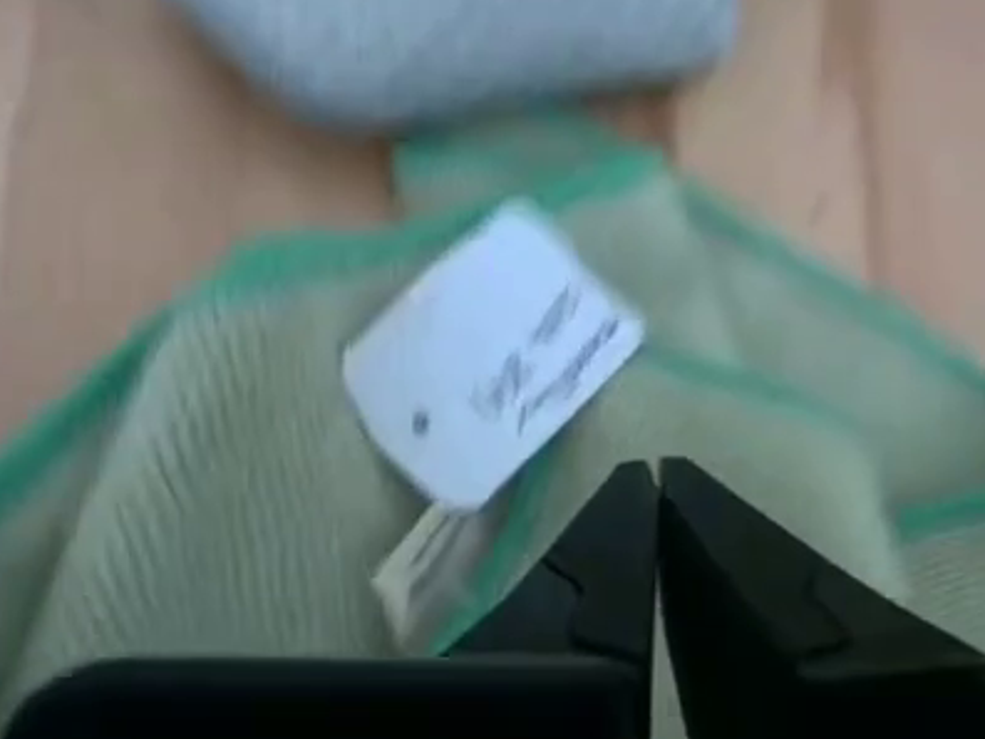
Right or left: which way to slide the gripper toward the white tag at [494, 348]? Tell me briefly.
Looks like left.
How far left or right of the fingertips is the pale green microfiber towel at [179, 524] in cm? No need to be exact. Tell me briefly.
7 cm left or so.
how far in front of the tool tip is the white tag at [494, 348], along the approach
(in cm) No need to be exact. Tell me briefly.
4 cm from the fingertips.
Camera-to-pale green microfiber towel at [179, 524] range in cm? No need to be exact. Answer in a sentence.
I'd estimate 12 cm.
